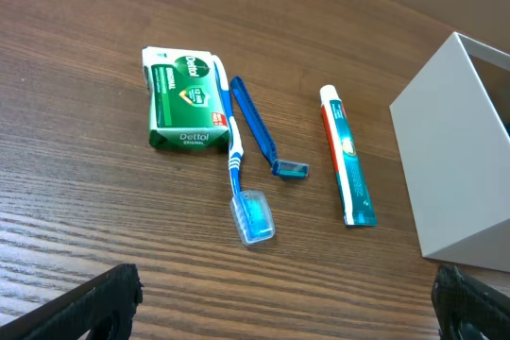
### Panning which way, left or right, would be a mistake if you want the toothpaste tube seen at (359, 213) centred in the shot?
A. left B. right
A. left

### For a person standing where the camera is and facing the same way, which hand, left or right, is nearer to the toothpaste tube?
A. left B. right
B. right

